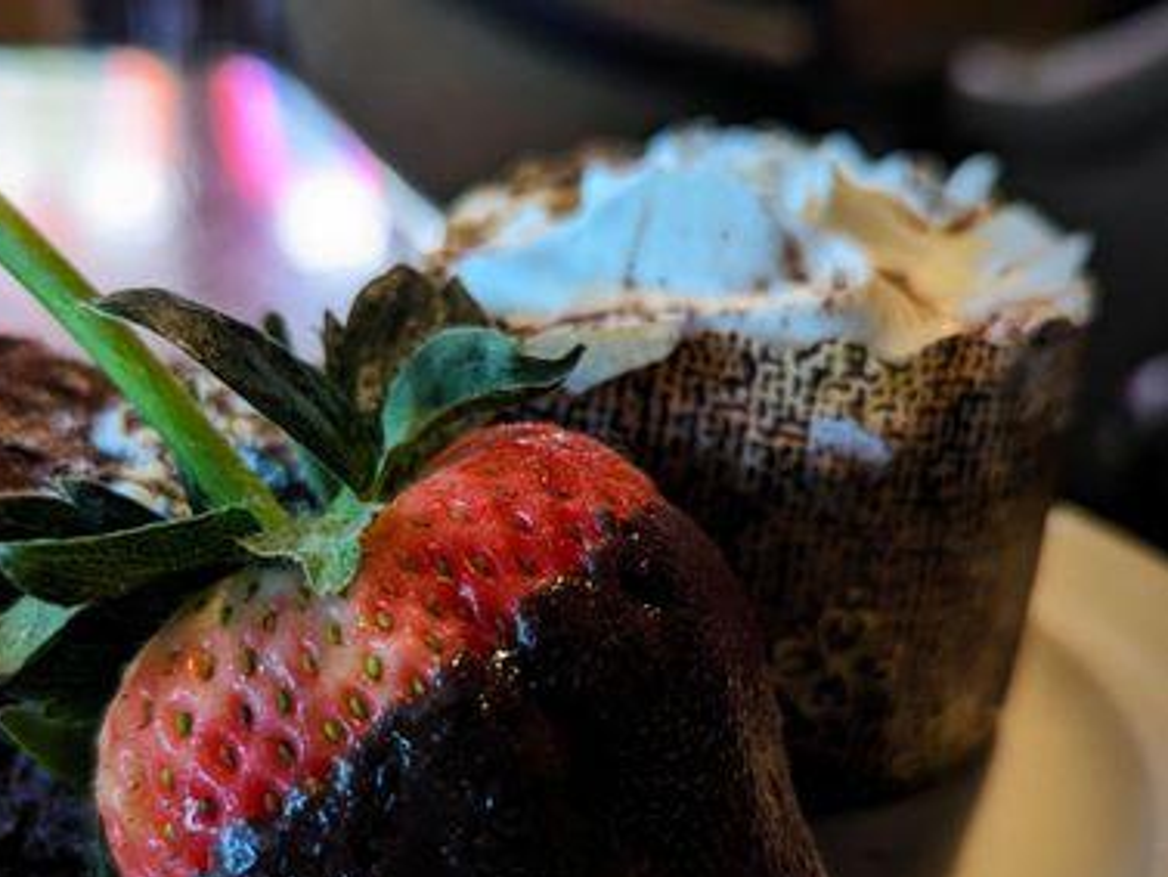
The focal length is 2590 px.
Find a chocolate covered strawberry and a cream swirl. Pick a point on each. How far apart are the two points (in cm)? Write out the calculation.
Chocolate covered strawberry: at (404, 726), depth ≈ 17.5 cm
Cream swirl: at (763, 249), depth ≈ 22.6 cm
Gap in the image plane ≈ 5.0 cm
Depth gap = 22.6 − 17.5 = 5.1 cm
Total distance = √(gap in the image plane² + depth gap²) = √(5.0² + 5.1²) = 7.1 cm
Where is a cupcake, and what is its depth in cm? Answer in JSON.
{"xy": [819, 401], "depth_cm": 21.7}
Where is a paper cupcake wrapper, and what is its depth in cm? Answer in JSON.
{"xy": [862, 528], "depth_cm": 22.1}
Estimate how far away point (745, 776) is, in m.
0.185
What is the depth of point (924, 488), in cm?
22.0
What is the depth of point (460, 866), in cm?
17.6
